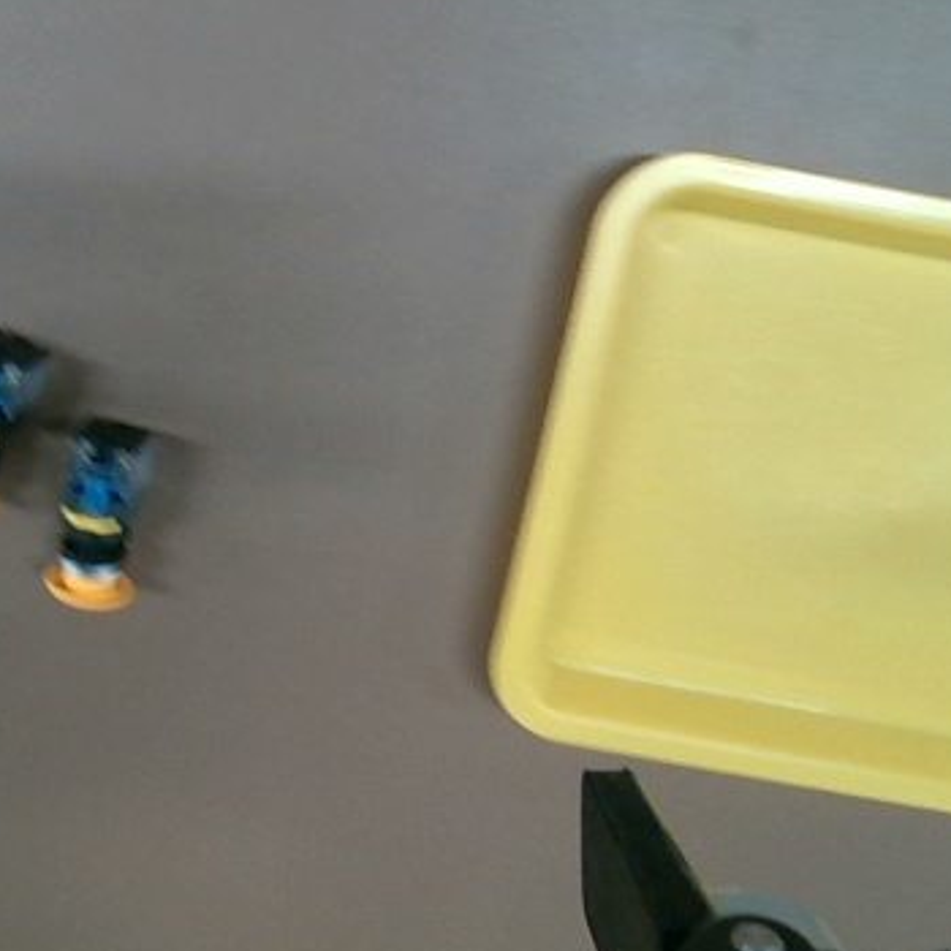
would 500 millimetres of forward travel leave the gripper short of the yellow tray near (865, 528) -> nope
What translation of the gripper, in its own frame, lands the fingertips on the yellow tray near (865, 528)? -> right by 249 millimetres, down by 30 millimetres and forward by 305 millimetres
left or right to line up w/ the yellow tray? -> right
